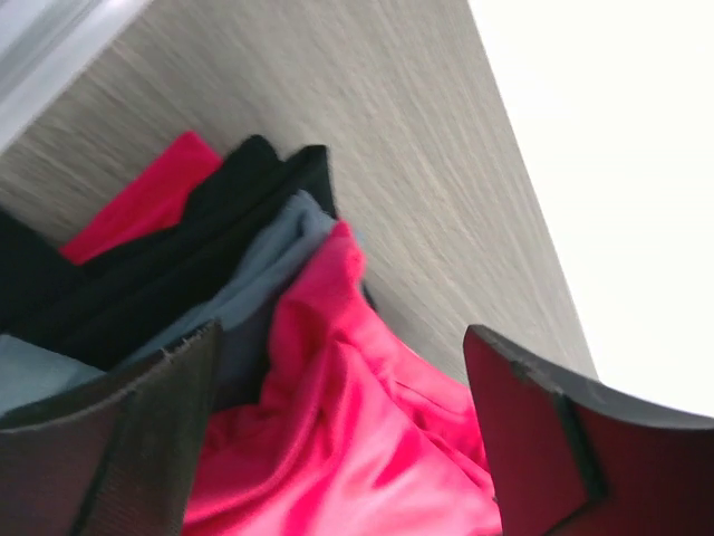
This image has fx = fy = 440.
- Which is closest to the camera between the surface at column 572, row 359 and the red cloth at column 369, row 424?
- The red cloth at column 369, row 424.
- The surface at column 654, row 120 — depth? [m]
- 0.260 m from the camera.
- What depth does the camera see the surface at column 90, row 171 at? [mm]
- Around 174 mm.
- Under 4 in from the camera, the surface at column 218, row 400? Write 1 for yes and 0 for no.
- 0
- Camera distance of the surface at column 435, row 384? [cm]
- About 25.6 cm.
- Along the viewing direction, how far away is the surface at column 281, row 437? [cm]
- It's roughly 14.7 cm from the lens.
